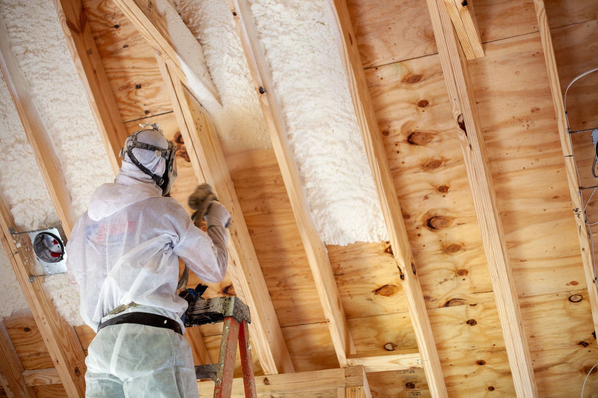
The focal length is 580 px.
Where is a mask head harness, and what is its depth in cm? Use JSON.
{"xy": [157, 152], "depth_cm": 241.7}
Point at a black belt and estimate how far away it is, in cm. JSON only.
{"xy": [143, 321], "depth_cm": 225.8}
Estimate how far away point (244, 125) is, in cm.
304.0
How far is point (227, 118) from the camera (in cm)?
303.6
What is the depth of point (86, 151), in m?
3.16
